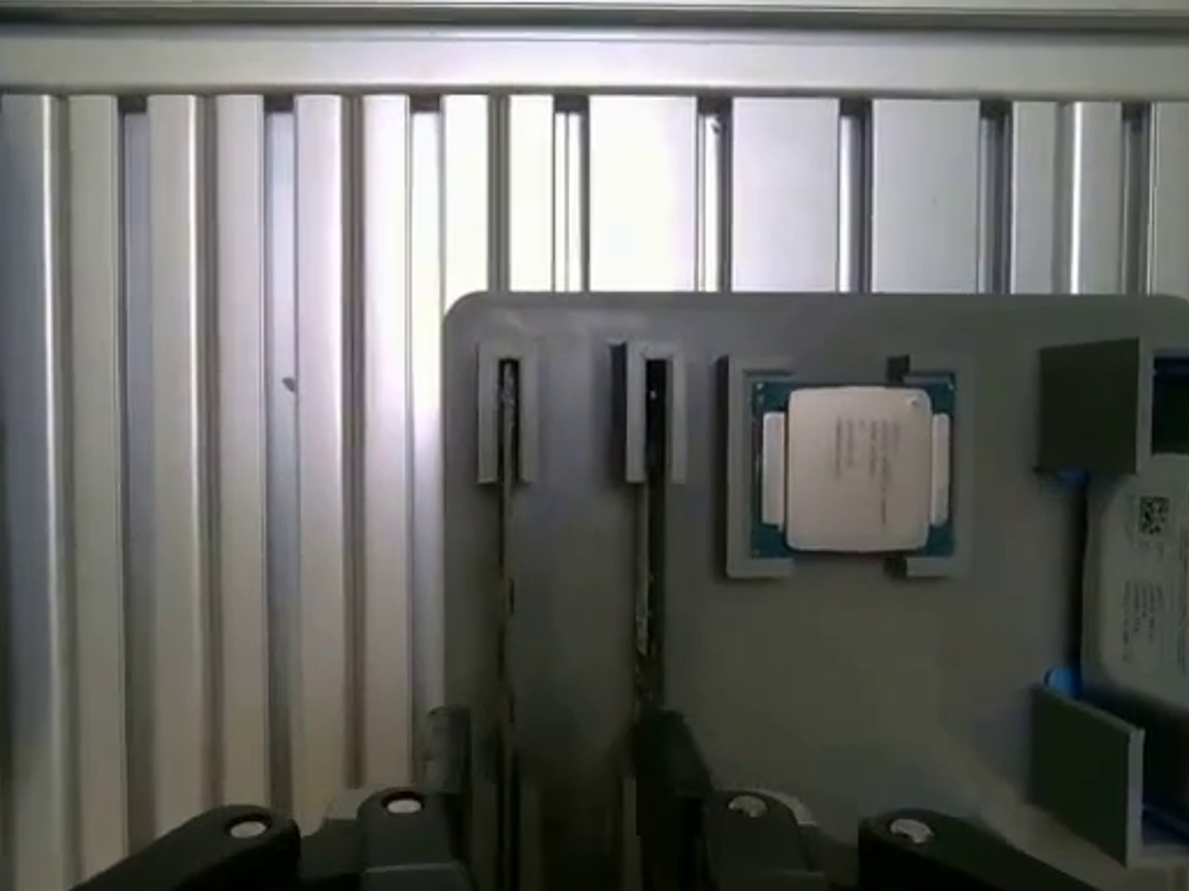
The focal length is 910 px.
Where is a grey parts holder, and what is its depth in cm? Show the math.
Pixel: (854, 688)
Edges: (446, 602), (1071, 605)
Apparent size = √((1071 − 446)² + (605 − 602)²) = 625 px
Real size ≈ 17.2 cm
Depth = focal length × real size / apparent size = 910 × 17.2 / 625 = 25.0 cm
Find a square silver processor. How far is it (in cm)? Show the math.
Pixel: (854, 457)
Edges: (762, 469), (947, 469)
Apparent size = 947 − 762 = 185 px
Real size ≈ 4.9 cm
Depth = focal length × real size / apparent size = 910 × 4.9 / 185 = 24.1 cm
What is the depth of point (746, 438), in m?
0.236
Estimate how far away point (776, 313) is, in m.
0.245
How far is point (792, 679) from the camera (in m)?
0.247
